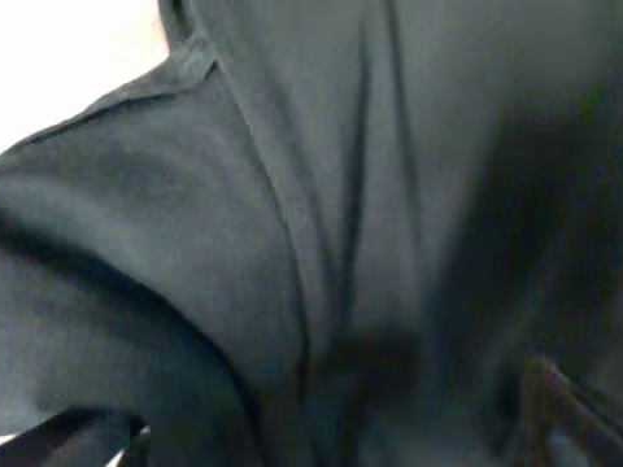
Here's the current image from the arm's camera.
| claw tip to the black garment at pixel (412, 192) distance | 3.6 in. |
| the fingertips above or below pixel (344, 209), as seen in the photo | Below. |
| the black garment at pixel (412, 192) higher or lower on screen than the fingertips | Higher. |
